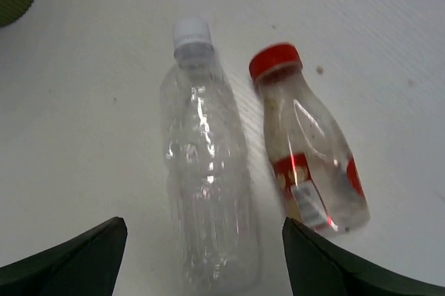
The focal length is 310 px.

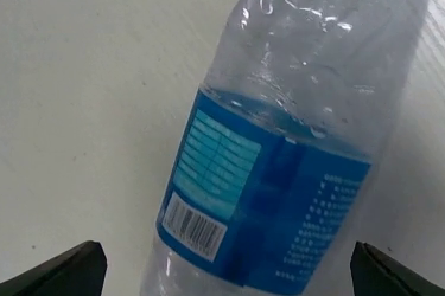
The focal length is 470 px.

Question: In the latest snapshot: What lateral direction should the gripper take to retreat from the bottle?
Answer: Left.

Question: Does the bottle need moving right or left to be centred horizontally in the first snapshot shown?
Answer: Left.

